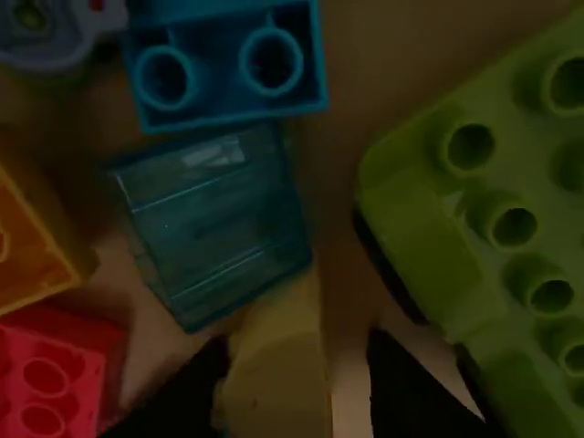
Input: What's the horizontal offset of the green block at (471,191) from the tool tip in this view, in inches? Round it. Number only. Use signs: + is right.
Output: 1
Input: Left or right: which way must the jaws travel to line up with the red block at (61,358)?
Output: left
